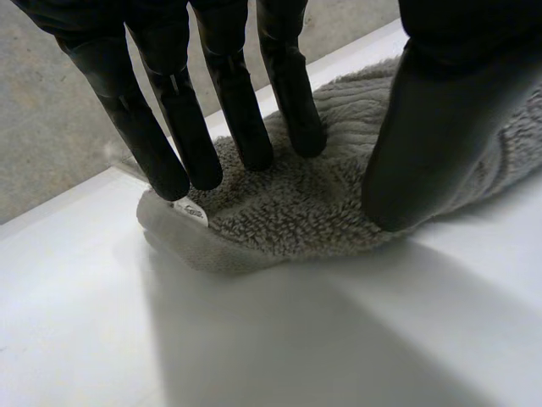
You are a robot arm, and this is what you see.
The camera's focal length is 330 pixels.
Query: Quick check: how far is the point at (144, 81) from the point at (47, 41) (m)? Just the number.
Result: 0.142
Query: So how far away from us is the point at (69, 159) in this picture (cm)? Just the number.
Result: 54.7
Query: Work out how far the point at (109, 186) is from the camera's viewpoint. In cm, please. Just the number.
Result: 42.2
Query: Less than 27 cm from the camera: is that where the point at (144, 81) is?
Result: No.
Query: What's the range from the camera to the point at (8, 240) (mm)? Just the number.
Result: 372
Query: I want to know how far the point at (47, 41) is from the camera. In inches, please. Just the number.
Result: 19.5
